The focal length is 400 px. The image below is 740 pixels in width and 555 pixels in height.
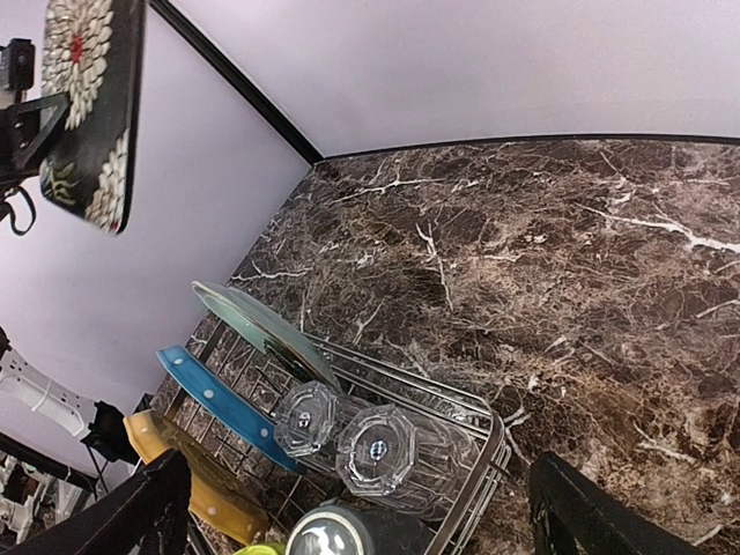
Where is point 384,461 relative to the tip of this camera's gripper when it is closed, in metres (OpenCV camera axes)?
(0.016, 0.068, 0.148)

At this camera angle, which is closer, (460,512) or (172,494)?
(172,494)

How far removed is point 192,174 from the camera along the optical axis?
820 millimetres

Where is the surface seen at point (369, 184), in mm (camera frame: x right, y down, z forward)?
(18, -171, 709)

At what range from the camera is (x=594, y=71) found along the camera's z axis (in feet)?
1.231

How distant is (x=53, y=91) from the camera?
254mm

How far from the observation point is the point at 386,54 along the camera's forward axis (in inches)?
22.01

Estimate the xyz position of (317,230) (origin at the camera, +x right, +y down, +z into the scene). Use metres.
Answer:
(-0.078, -0.089, 0.733)

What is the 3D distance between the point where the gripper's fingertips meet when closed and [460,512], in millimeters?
144

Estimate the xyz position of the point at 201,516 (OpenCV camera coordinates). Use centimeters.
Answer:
(-13.4, 20.2, 27.7)

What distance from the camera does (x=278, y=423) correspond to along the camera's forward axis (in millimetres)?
318

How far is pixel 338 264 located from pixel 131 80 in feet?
1.490

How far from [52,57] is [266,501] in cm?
52.8

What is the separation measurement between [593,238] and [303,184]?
0.696m

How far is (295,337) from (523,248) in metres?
0.262

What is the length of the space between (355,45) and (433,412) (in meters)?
0.557

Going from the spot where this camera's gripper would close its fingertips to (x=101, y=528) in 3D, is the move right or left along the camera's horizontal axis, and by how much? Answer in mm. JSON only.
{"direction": "left", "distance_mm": 49}

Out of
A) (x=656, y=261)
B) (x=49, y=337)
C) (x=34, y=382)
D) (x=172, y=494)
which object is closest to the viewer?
(x=172, y=494)

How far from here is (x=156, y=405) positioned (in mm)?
756

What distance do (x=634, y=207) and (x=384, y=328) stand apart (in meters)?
0.320

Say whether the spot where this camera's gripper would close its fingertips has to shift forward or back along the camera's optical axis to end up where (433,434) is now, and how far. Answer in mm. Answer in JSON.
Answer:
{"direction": "forward", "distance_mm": 159}

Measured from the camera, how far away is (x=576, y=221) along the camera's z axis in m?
0.383

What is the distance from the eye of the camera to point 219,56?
78.3 centimetres

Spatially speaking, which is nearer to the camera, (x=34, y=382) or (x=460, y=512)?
(x=460, y=512)

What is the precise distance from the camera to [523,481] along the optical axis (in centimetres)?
27.3

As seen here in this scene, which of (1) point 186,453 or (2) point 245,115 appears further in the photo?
(2) point 245,115

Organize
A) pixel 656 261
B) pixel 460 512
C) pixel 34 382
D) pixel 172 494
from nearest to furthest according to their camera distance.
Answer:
pixel 172 494 → pixel 460 512 → pixel 656 261 → pixel 34 382
